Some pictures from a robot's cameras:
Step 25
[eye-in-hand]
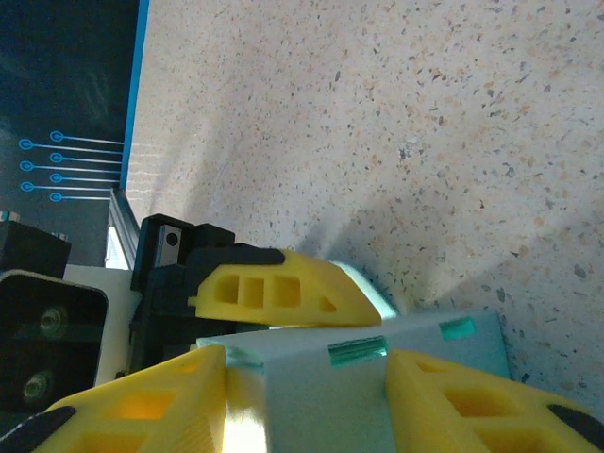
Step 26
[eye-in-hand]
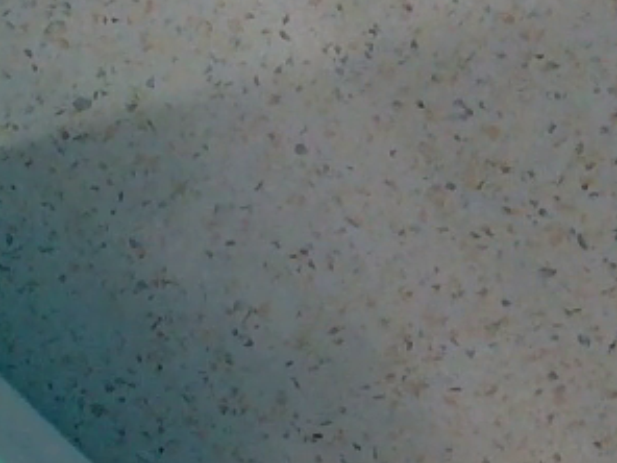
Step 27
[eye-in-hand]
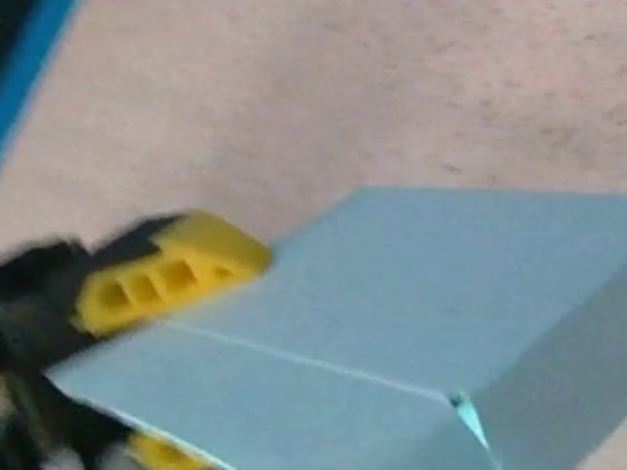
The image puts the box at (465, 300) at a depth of 24.0 centimeters.
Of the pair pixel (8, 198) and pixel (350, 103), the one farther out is pixel (8, 198).
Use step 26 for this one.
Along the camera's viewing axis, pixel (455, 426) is 21.5 centimeters out.
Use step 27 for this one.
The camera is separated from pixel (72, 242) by 36.1 centimeters.
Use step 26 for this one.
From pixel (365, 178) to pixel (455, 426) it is 7.0 centimeters.
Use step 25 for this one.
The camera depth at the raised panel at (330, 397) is 8.7 centimeters.
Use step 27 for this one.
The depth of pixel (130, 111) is 68.6 centimeters.
